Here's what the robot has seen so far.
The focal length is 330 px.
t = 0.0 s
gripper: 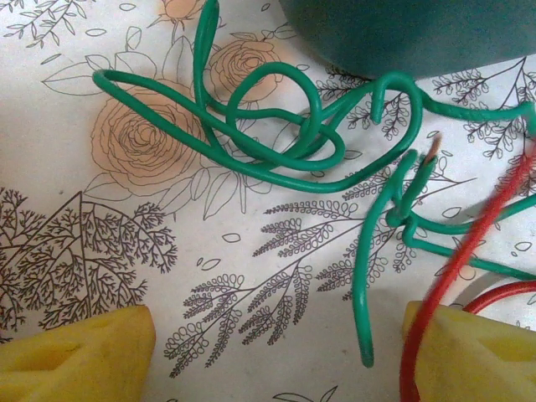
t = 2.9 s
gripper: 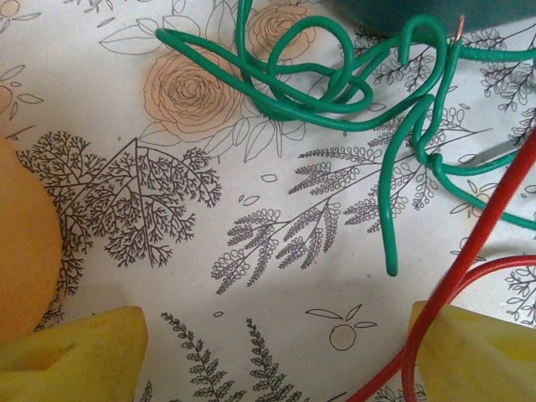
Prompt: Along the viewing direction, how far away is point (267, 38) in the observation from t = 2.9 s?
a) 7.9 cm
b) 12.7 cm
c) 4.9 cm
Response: b

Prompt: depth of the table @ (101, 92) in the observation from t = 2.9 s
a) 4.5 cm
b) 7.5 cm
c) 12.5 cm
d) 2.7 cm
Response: c

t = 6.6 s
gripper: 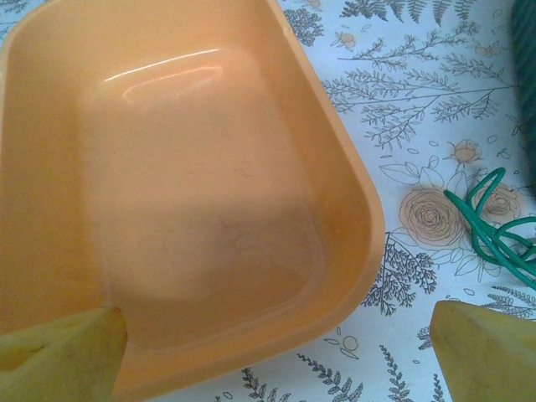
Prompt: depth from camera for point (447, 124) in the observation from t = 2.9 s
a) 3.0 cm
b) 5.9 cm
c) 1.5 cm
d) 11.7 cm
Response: d

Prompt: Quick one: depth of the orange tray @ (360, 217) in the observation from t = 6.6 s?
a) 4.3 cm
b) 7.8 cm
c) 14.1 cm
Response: c

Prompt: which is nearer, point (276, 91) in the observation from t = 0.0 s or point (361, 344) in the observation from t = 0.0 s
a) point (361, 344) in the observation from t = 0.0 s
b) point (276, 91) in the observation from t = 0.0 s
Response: a

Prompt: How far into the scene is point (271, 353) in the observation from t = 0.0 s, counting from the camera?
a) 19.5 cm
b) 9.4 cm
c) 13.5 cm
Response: b

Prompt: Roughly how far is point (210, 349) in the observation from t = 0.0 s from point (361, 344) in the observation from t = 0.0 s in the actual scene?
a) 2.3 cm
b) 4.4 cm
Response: b

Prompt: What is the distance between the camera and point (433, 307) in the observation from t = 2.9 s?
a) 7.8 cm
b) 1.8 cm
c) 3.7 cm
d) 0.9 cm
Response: a

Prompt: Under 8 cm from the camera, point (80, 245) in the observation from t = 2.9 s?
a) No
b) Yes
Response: a

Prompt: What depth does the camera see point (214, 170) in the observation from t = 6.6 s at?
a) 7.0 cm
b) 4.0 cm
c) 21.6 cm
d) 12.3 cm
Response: c

